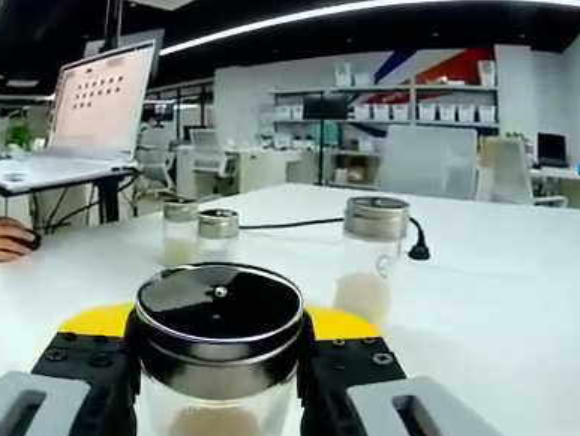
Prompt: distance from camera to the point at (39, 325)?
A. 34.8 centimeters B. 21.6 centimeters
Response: B

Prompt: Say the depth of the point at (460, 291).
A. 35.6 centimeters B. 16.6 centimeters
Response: A

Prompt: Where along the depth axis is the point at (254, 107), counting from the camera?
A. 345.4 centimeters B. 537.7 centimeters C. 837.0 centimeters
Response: B

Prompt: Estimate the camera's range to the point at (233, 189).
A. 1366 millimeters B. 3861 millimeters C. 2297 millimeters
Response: B

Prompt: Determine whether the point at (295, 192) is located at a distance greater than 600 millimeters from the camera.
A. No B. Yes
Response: B

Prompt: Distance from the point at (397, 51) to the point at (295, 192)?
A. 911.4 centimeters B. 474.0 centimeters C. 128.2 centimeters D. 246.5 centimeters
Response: B

